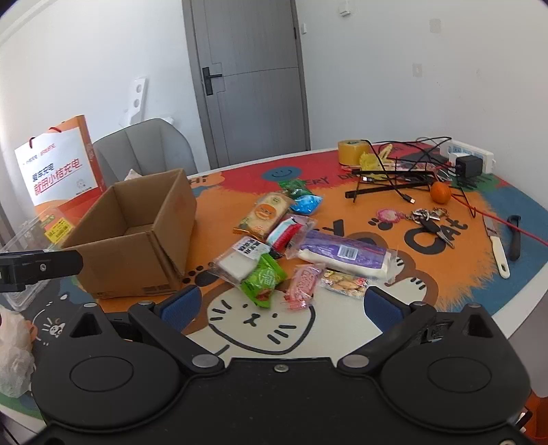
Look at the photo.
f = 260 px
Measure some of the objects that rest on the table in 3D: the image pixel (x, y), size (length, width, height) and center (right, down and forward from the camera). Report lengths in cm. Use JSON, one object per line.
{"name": "pink snack packet", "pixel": [299, 294], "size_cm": [6.5, 3.0, 2.5], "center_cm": [3.5, 7.3, 28.7]}
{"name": "green snack packet", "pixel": [258, 286], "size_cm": [5.3, 3.0, 3.5], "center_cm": [-1.1, 7.0, 29.1]}
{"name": "purple plastic package", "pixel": [359, 258], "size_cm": [12.6, 3.9, 3.5], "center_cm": [8.4, 4.6, 30.7]}

